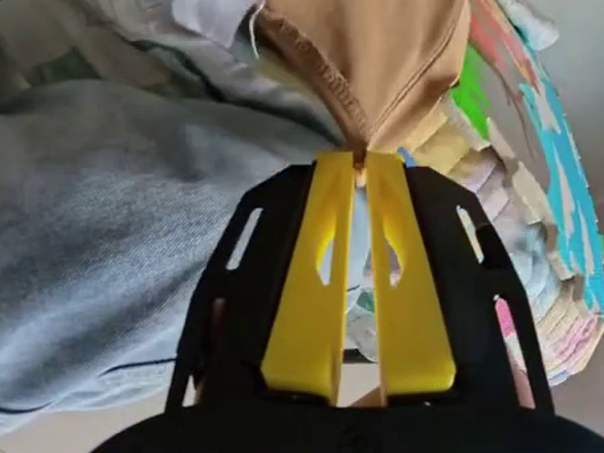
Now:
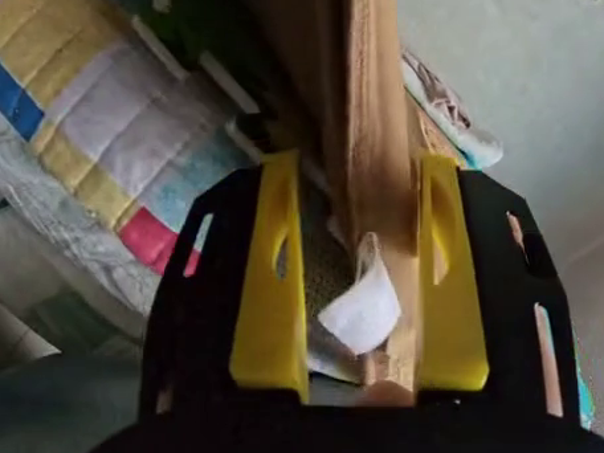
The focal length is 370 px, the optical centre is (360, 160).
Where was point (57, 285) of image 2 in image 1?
[66, 47]
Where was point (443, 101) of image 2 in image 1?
out of view
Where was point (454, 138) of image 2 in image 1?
[506, 7]
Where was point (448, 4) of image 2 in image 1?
out of view
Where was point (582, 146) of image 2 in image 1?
out of view
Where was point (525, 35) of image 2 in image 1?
out of view
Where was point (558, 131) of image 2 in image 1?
out of view
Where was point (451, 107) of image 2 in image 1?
out of view
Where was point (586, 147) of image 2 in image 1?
out of view
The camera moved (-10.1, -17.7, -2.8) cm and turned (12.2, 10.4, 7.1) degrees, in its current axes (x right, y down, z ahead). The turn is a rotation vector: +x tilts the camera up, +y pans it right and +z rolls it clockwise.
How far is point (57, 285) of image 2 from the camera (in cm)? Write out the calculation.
Match in image 1: (66, 47)
Lens distortion: too large to triangulate
Depth by eye: about 37.5 cm
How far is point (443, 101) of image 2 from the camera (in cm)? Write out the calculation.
Match in image 1: out of view, so can't triangulate
Depth by eye: about 105.8 cm
